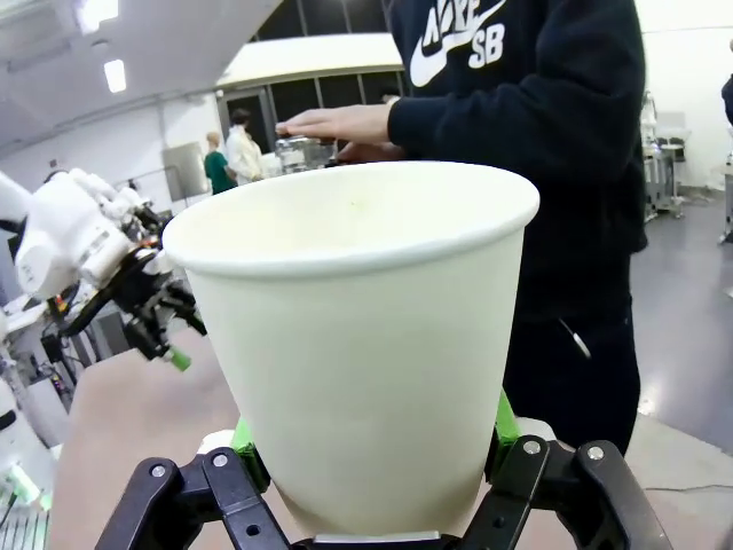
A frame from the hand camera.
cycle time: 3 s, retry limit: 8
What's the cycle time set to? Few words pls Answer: 3 s
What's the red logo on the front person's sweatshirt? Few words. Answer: It's white, a Nike SB logo.
Say whether the point at [682, 118] sits closer to the lens than the point at [290, 60] does. Answer: Yes
From this vantage point, how far off is the point at [668, 332] (centimetres)? Roughly is fine. Spell it out. Answer: One hundred eighty-nine centimetres
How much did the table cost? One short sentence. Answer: The photo can't tell me what the table cost.
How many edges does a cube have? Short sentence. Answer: A cube has 12 edges.
Depth to the cup at [361, 345], please. Use centimetres. Roughly is fine. Spell it out. Answer: Seven centimetres
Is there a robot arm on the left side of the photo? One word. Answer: Yes
What's the z-distance of the point at [253, 79] from the camera (centimetres)? Roughly is fine. Spell it out. Answer: Five hundred thirty-nine centimetres
